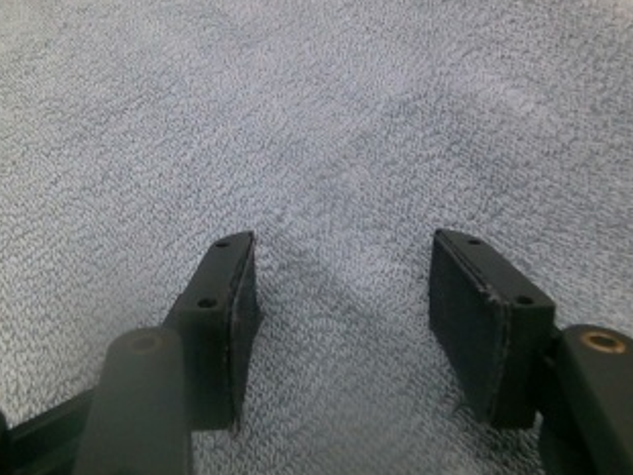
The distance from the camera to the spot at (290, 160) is 6.0 in.
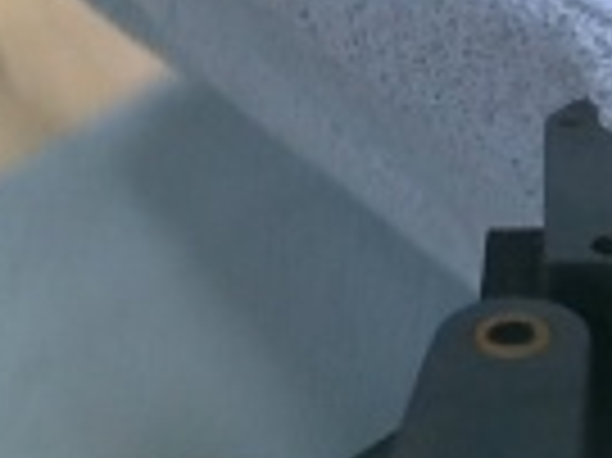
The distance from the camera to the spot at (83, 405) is 12.9 in.
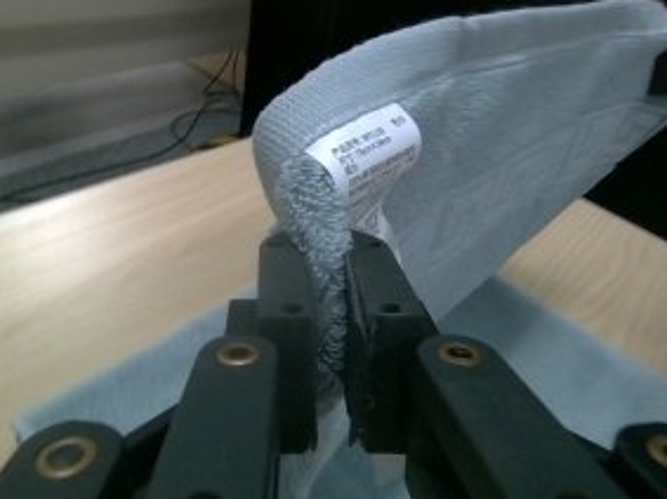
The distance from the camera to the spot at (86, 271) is 13.3 in.
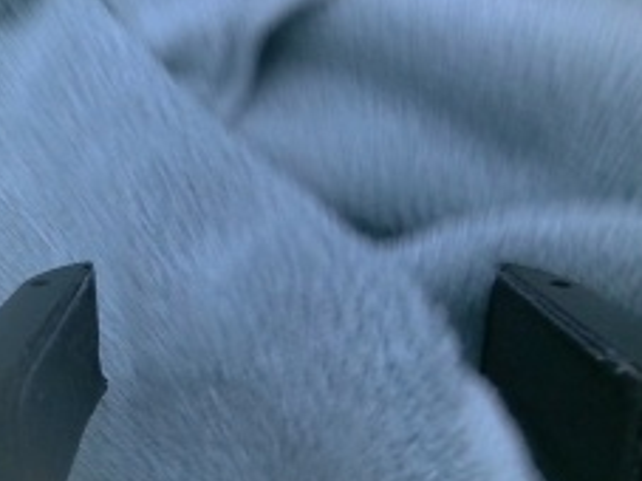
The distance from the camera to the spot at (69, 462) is 3.1 in.
